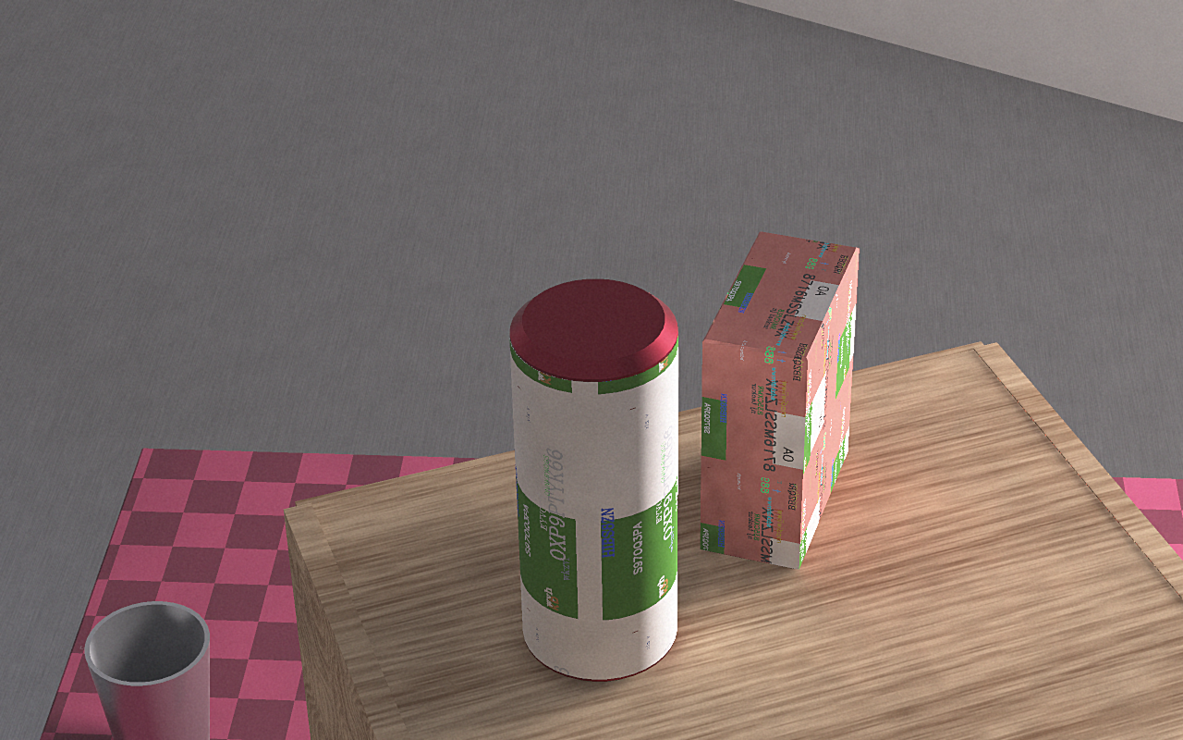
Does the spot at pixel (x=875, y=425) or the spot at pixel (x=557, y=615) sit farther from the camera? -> spot at pixel (x=875, y=425)
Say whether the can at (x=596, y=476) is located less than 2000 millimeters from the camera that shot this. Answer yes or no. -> yes
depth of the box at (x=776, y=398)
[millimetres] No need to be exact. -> 836
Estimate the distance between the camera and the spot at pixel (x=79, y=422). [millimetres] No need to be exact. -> 3335
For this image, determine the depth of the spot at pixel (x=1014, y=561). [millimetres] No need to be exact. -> 880
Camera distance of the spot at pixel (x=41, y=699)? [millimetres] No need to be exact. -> 2901
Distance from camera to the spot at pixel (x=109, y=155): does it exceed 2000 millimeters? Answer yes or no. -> yes
